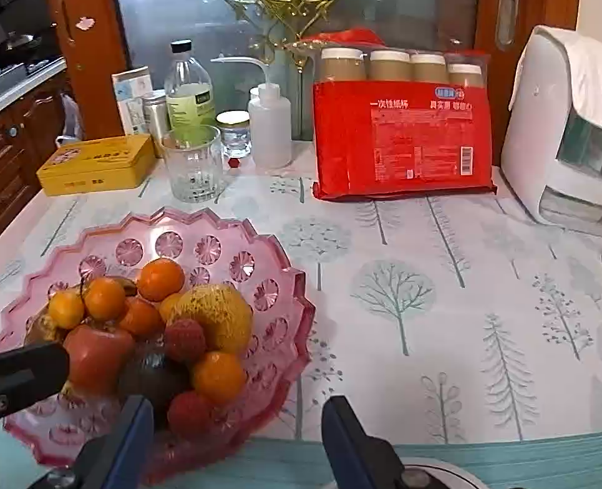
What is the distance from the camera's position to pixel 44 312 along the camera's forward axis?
0.915ft

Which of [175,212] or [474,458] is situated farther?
[175,212]

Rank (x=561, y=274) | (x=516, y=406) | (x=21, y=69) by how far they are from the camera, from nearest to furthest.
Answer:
(x=516, y=406) → (x=561, y=274) → (x=21, y=69)

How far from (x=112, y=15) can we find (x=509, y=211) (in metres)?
0.723

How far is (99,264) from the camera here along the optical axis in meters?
0.355

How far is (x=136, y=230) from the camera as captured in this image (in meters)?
0.376

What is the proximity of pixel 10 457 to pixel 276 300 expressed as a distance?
0.286 metres

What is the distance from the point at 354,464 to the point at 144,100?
0.613 m

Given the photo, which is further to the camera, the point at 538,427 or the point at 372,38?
the point at 372,38

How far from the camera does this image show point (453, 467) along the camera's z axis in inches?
10.17

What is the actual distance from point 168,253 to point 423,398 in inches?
11.29

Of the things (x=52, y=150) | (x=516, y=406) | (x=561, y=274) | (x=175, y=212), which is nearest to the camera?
(x=516, y=406)

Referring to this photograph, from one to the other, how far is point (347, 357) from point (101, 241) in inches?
10.79

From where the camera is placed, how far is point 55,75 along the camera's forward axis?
1425mm

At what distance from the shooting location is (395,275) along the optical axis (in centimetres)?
42.0

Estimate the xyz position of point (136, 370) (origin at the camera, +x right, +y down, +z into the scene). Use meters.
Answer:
(-0.118, 0.090, 0.247)

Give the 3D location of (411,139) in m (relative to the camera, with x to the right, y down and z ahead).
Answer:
(0.149, -0.142, 0.484)

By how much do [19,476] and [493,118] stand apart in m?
0.816

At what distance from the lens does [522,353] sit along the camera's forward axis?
346 mm

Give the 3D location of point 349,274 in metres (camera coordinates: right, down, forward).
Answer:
(0.054, 0.032, 0.417)

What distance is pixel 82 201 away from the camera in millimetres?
522

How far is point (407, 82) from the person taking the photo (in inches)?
18.09

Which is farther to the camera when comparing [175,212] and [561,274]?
[561,274]
